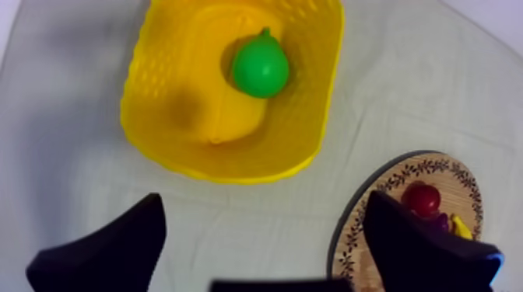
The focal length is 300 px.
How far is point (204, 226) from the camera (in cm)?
38.4
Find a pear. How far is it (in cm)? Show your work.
Location: (261, 67)
Endpoints: (242, 45), (280, 91)
Span in the image = √((280 - 242)² + (91 - 45)²) = 60 px
True span ≈ 6.8 cm
Distance from the camera = focal length · true span / span in the image = 300 · 6.8 / 60 = 34.0 cm
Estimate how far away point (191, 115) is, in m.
0.374
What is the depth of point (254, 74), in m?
0.324
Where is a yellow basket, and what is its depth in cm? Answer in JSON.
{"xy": [156, 102], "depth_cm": 31.8}
